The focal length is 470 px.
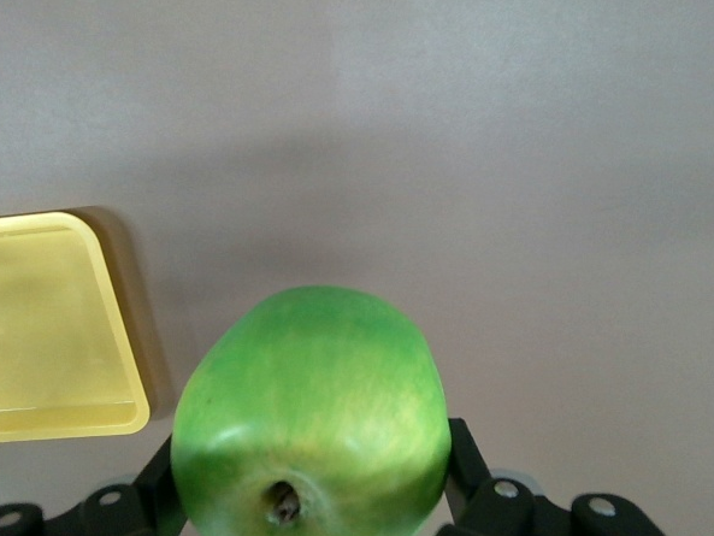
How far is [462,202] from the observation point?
1.491ft

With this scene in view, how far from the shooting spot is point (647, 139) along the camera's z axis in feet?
1.397

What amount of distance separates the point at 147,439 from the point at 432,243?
0.423 meters

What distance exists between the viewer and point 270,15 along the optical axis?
1.329 ft

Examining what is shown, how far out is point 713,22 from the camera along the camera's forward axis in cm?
39.2

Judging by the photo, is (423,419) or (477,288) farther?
(477,288)

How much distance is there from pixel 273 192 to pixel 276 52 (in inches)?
5.01

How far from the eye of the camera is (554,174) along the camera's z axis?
441 millimetres

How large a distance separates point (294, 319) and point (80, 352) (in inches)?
20.10

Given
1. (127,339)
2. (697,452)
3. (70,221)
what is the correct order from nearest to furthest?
(70,221) < (127,339) < (697,452)

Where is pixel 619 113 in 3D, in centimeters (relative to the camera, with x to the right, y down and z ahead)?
(23.8, -14.0, 42.0)

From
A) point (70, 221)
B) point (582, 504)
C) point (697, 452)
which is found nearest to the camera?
point (582, 504)

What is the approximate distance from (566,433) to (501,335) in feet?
0.502

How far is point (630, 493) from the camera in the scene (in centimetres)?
56.5

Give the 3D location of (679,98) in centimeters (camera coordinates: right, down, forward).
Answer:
(28.8, -15.2, 41.3)

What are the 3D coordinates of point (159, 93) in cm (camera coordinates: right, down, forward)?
(-18.5, -16.4, 43.2)

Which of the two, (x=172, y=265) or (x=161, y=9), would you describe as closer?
(x=161, y=9)

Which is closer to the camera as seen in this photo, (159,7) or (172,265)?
(159,7)

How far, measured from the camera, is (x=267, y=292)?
0.496 m

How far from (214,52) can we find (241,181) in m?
0.118

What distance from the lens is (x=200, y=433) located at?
0.368 feet

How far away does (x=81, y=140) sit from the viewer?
1.476ft

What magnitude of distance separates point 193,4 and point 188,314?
1.004 feet
